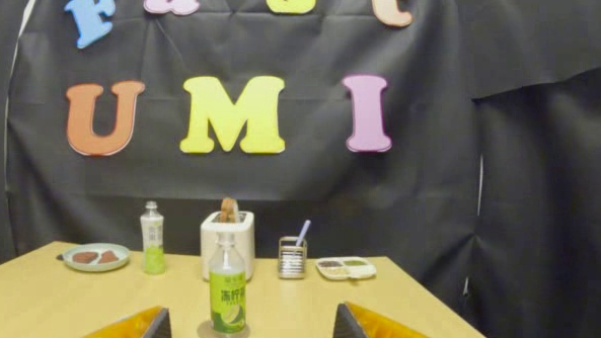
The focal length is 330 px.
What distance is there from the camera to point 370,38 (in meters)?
1.130

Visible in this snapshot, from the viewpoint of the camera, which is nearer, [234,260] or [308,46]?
[234,260]

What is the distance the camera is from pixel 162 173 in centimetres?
103.5

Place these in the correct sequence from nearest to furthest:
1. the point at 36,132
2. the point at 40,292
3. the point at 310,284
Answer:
1. the point at 40,292
2. the point at 310,284
3. the point at 36,132

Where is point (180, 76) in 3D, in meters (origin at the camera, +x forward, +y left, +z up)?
(1.064, 0.414, 0.384)

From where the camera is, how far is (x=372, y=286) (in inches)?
30.14

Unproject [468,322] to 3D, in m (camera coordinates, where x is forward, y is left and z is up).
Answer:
(1.018, -0.689, -0.668)

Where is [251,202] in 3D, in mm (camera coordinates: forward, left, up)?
(1069, 160, -129)

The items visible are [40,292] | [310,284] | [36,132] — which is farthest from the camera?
[36,132]

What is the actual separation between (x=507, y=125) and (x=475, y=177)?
0.846 ft

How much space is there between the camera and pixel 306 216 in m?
1.091

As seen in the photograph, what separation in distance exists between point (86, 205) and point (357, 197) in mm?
960

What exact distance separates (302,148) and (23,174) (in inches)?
42.50

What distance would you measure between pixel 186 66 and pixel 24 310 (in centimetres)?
101.0

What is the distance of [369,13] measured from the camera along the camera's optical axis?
3.713 ft

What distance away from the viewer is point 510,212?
927 millimetres

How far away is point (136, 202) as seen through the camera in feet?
3.316

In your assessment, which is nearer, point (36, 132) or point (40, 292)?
point (40, 292)

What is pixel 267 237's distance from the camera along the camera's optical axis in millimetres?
1072

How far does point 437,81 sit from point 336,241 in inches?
30.45

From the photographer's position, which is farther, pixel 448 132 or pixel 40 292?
pixel 448 132

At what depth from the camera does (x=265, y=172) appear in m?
1.083

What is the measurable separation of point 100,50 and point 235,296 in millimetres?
1138
